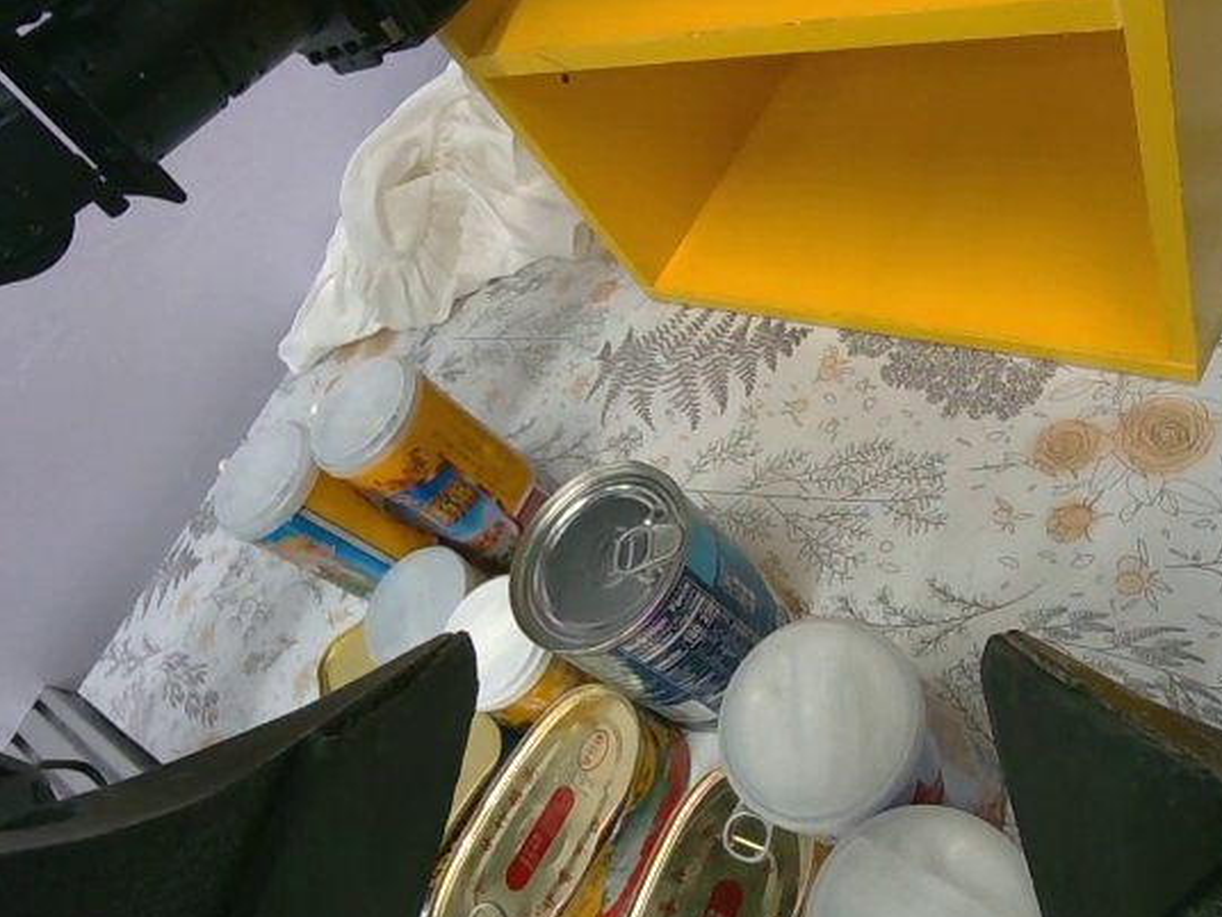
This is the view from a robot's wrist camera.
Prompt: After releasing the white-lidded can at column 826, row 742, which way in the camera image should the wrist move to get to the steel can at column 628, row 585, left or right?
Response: left

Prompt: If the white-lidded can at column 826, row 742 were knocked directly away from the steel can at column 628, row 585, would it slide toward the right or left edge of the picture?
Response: right

